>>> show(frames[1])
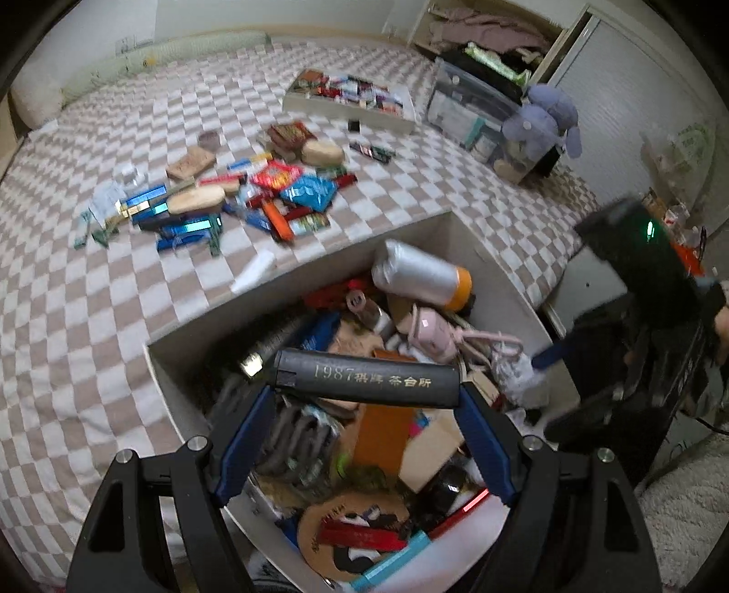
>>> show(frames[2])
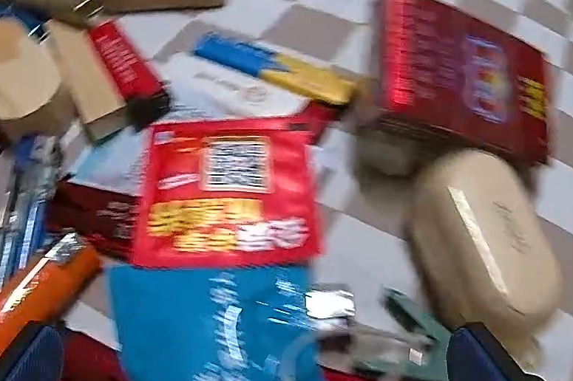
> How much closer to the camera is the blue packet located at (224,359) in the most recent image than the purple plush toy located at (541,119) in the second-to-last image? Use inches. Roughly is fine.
12 inches
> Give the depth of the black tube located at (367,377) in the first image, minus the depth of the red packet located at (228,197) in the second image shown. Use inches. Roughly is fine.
-2 inches
